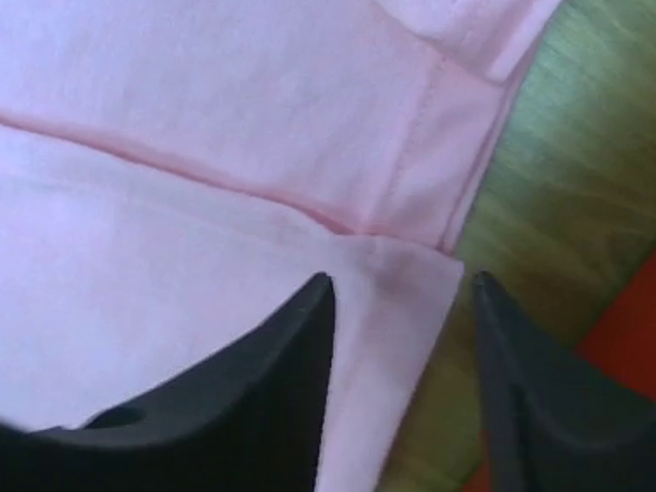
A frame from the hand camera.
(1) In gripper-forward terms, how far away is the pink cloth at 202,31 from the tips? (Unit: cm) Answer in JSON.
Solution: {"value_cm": 5.2}
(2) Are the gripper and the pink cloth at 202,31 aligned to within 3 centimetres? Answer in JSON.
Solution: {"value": false}
